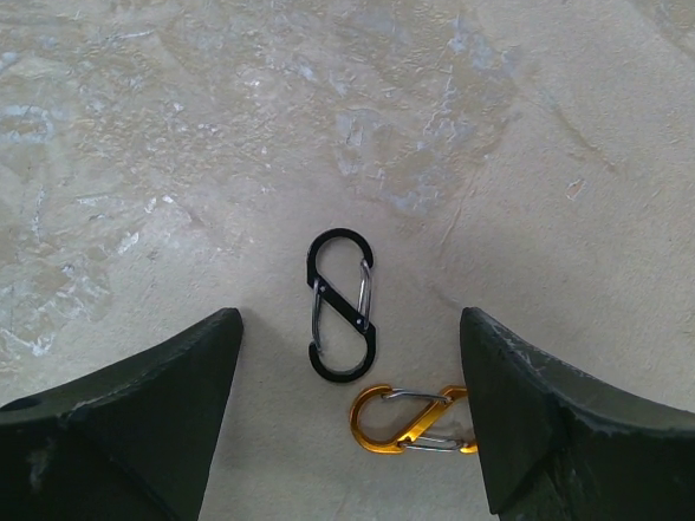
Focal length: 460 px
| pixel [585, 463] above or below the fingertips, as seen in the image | Below |
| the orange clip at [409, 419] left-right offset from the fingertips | Right 0.8 in |
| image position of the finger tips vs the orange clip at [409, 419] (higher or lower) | Higher |
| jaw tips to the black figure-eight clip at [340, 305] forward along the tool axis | 0.3 in |
